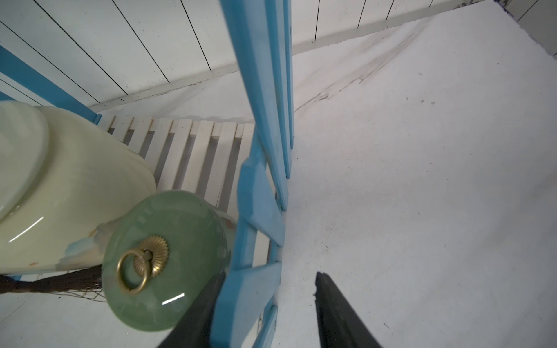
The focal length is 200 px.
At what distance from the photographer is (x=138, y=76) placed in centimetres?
33.3

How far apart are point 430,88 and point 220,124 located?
296 mm

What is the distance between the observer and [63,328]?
20.4cm

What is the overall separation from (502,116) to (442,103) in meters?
0.07

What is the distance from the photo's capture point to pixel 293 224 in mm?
222

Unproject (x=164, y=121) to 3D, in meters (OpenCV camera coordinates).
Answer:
(-0.157, -0.073, 0.285)

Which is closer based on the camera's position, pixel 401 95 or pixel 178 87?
pixel 401 95

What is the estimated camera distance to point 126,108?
31.2 centimetres

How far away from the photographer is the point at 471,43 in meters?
0.29

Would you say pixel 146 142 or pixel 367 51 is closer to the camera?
pixel 146 142

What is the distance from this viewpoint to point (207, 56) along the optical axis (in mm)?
319

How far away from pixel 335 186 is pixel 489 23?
1.155 feet

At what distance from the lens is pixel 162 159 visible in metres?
0.26

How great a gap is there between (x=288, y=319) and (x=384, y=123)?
0.803ft

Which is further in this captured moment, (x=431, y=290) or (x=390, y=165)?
(x=390, y=165)

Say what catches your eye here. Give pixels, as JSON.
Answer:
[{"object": "blue picket", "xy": [258, 192]}]

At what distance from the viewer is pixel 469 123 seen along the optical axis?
0.24m

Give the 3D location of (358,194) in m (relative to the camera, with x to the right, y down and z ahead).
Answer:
(0.101, 0.022, 0.227)
